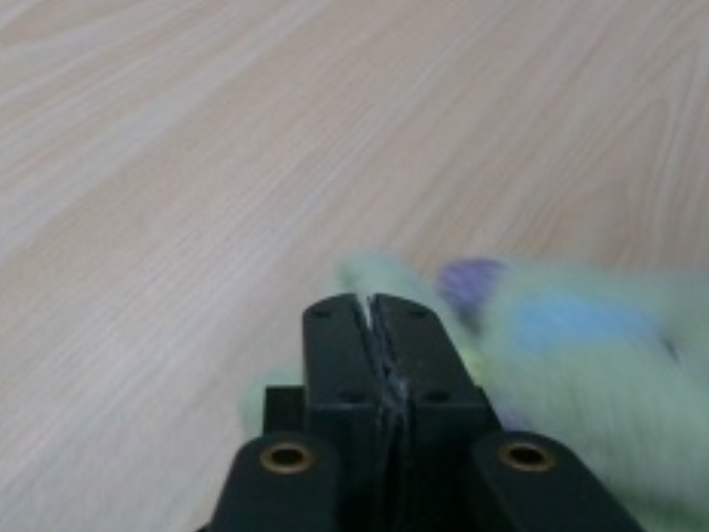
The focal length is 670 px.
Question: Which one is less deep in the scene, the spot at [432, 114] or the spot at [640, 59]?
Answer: the spot at [432, 114]

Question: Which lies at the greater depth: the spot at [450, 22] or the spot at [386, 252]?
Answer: the spot at [450, 22]

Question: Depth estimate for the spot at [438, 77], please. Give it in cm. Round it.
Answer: 25 centimetres

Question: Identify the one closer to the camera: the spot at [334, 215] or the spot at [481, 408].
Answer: the spot at [481, 408]

